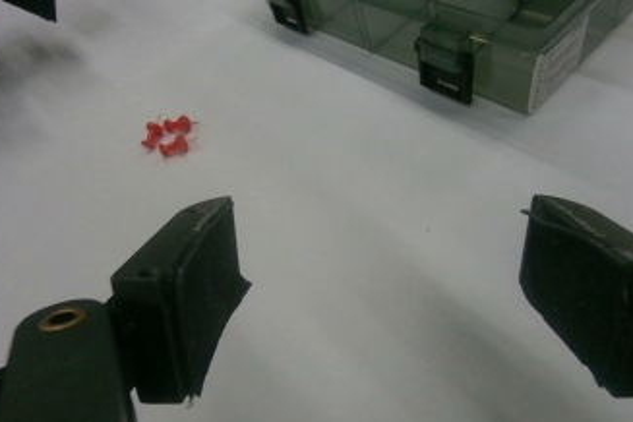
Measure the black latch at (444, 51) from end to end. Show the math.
Real span ≈ 2.9 cm
Edge pixels: (444, 26), (444, 93)
Apparent span = 93 - 26 = 67 px
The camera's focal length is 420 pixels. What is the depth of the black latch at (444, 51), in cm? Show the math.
Depth = focal length * real span / apparent span = 420 * 2.9 / 67 = 18.2 cm
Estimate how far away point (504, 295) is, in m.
0.139
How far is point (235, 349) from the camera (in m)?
0.153
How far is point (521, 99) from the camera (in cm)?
17.2
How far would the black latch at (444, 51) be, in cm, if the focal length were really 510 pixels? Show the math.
Depth = focal length * real span / apparent span = 510 * 2.9 / 67 = 22.1 cm
